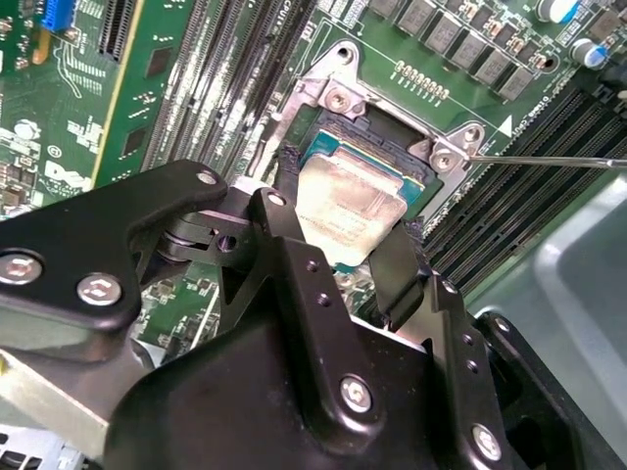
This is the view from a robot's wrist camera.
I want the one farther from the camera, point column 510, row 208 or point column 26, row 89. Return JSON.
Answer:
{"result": "point column 510, row 208"}
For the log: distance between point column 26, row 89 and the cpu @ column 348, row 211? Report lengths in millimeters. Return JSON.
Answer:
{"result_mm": 126}
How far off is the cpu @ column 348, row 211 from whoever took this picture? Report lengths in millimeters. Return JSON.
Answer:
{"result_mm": 145}
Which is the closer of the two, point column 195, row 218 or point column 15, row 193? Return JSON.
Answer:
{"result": "point column 195, row 218"}
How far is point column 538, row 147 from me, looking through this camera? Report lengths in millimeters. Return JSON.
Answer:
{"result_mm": 147}
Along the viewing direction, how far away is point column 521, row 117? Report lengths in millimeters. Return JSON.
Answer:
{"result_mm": 141}
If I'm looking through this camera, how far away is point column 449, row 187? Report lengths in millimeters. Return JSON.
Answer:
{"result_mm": 157}
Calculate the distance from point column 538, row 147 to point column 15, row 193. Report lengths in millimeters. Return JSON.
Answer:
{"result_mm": 216}
